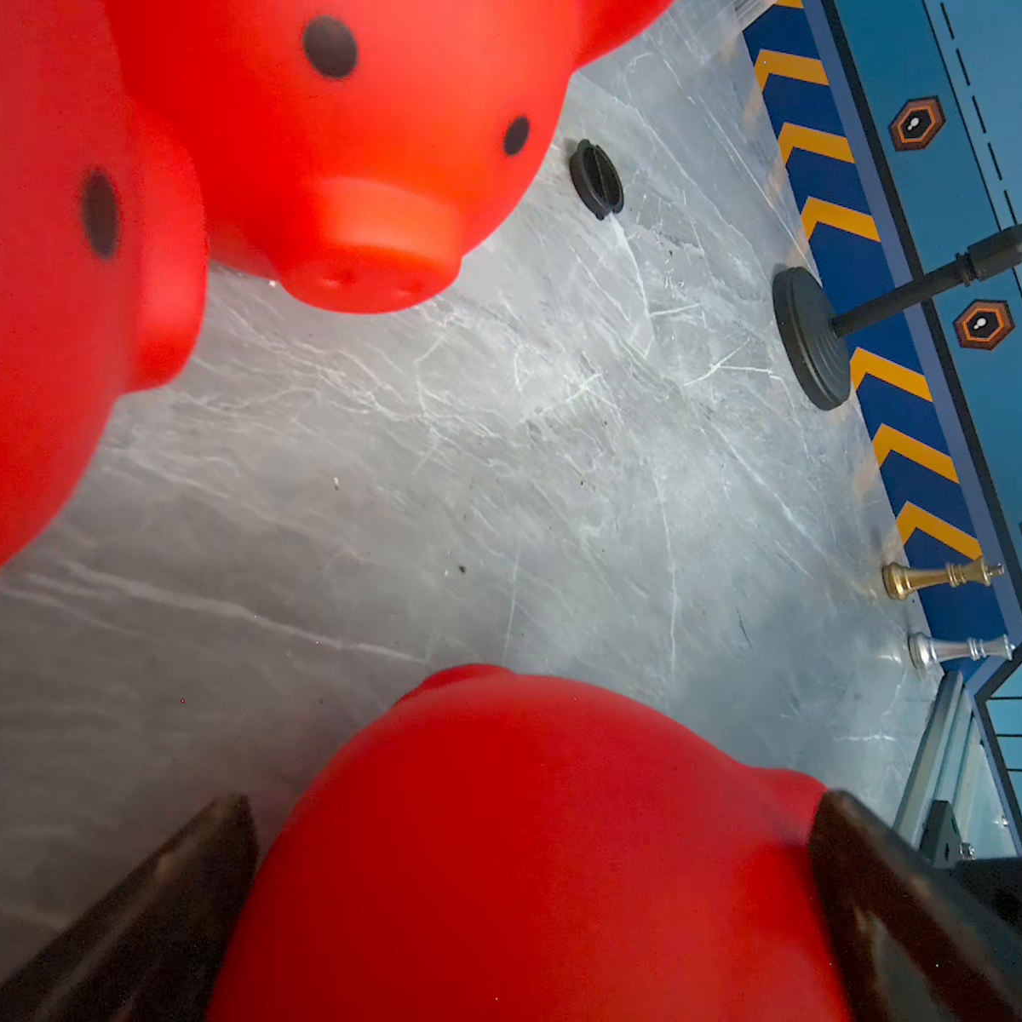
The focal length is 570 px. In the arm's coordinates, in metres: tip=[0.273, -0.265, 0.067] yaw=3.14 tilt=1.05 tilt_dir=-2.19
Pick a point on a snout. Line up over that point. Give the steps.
Snout: at (370, 243)
Going straight down, the gripper lands at: (537, 826)
Offset right in the image ≈ -0.037 m
Offset up in the image ≈ 0.092 m
Image right, in the arm's axes = (cos(yaw), sin(yaw)) = (cos(3.14), sin(3.14)) = (-1.000, 0.002)
Image up, in the arm's axes = (-sin(yaw), cos(yaw)) = (-0.002, -1.000)
Move = offset right × image right + offset up × image up = -0.037 × (-1.000, 0.002) + 0.092 × (-0.002, -1.000) = (0.037, -0.092) m
Goal = tip + move = (0.273, -0.265) + (0.037, -0.092) = (0.310, -0.357) m
Distance to move = √(0.037² + (-0.092)²) = 0.099 m
Lined up already (within 0.02 m)? 0.099 ≥ 0.02, so no
